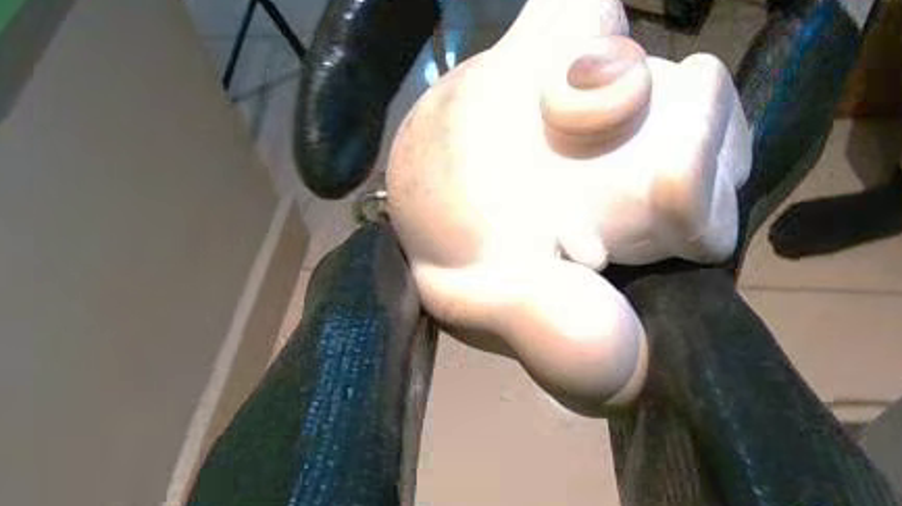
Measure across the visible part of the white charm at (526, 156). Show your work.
Actual size ≈ 3.3 cm
Opposite edges: (429, 92), (679, 257)
Apparent size = sqrt((679 - 429)^2 + (257 - 92)^2) = 300 px
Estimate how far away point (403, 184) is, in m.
0.092
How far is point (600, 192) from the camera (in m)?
0.081
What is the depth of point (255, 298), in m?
1.044
